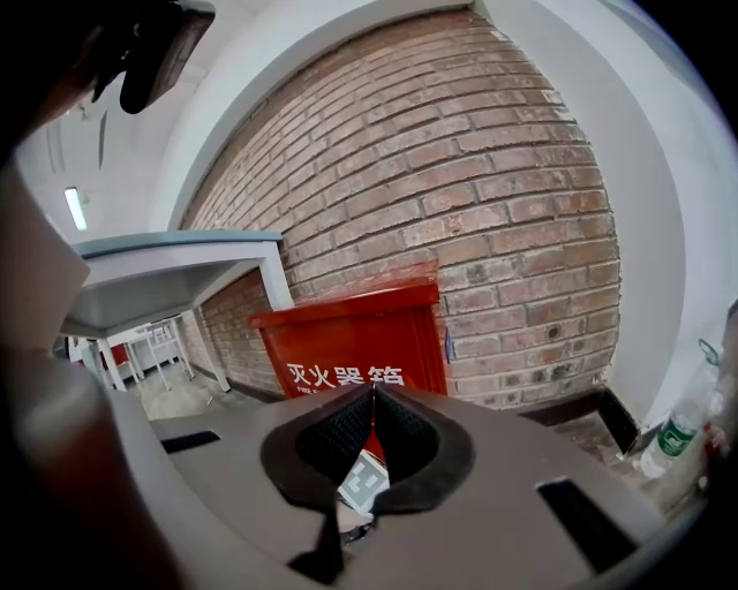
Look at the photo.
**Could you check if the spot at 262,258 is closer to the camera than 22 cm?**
No.

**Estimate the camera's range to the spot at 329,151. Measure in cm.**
42.3

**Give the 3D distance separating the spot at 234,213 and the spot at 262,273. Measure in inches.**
17.4

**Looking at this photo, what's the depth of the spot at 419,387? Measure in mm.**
202

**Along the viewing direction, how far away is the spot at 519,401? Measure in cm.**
36.1

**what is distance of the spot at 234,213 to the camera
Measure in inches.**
25.3

